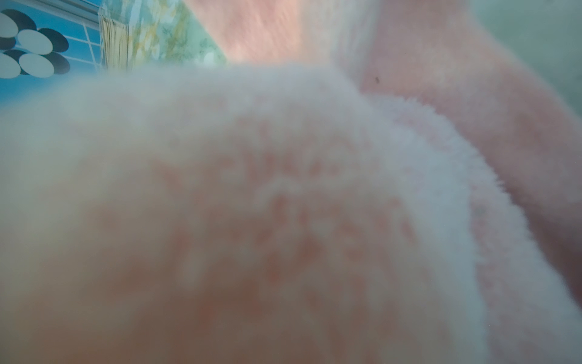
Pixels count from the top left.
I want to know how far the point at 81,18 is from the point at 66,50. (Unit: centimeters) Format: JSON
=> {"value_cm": 7.9}
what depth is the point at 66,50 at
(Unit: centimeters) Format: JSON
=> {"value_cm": 46.9}
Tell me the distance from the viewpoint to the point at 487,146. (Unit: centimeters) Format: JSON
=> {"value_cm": 6.7}
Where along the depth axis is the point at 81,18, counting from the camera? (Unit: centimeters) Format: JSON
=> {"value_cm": 47.7}
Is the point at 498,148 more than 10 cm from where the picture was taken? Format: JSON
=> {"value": false}
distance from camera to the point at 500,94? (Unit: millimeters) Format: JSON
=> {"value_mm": 64}
